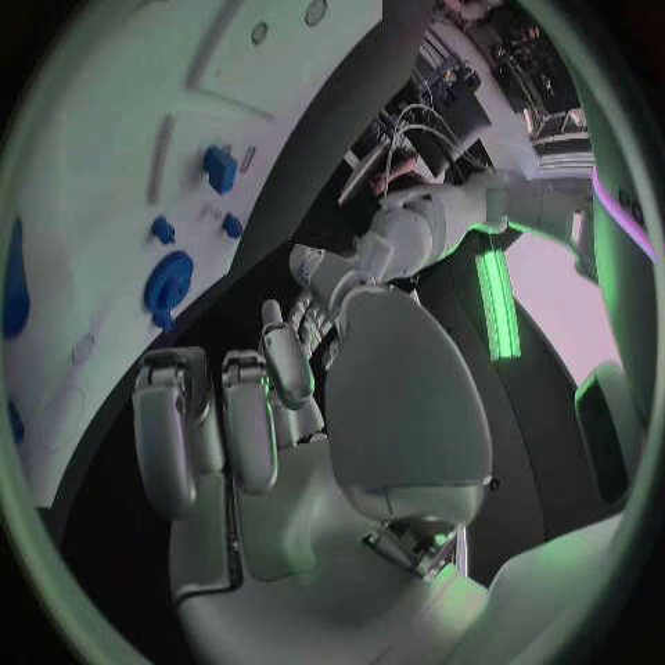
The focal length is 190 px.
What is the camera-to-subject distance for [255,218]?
27.4cm

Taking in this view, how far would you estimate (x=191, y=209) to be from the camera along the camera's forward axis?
12.3 centimetres

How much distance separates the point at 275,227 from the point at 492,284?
758mm

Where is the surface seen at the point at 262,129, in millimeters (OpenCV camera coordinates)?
(-56, -144, 123)

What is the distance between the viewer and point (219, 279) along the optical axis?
0.287 meters

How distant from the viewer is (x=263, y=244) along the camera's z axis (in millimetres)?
420

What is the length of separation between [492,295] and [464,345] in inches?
62.95

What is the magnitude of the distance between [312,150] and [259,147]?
169 millimetres

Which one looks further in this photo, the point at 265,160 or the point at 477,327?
the point at 477,327

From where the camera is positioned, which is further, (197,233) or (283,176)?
(283,176)

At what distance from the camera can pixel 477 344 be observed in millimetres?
1654

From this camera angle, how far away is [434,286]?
2560 mm

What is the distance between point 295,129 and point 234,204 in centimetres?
10.3

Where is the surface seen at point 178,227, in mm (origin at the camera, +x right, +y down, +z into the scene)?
(-126, -71, 121)

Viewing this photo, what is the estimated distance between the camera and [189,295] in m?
0.214

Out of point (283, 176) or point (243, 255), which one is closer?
point (283, 176)

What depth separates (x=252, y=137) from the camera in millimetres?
120
